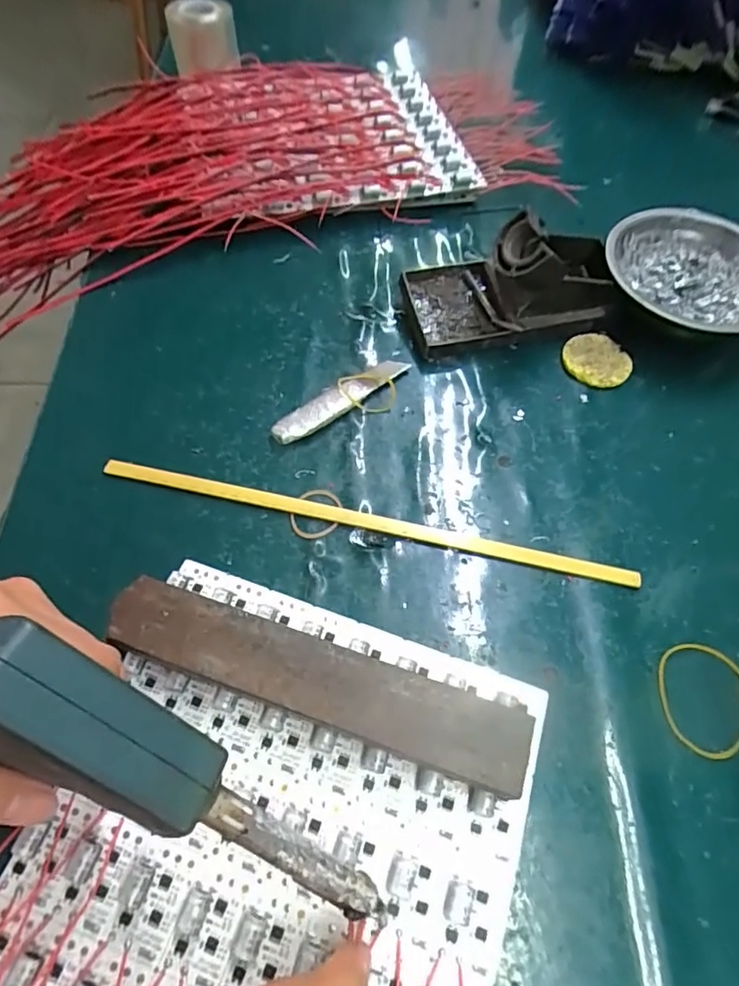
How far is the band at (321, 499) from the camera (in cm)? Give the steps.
Opposite edges: (289, 523), (337, 523)
True span: about 2.8 cm
Span in the image = 337 - 289 = 48 px
Focal length: about 560 px
Distance from the camera = focal length * true span / span in the image = 560 * 2.8 / 48 = 32.7 cm
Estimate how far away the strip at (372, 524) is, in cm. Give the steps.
Opposite edges: (106, 464), (642, 582)
True span: about 31.9 cm
Span in the image = sqrt((642 - 106)^2 + (582 - 464)^2) = 549 px
Distance from the camera = focal length * true span / span in the image = 560 * 31.9 / 549 = 32.5 cm
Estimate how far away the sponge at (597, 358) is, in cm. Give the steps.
Opposite edges: (561, 361), (632, 361)
True span: about 5.0 cm
Span in the image = 632 - 561 = 71 px
Distance from the camera = focal length * true span / span in the image = 560 * 5.0 / 71 = 39.4 cm
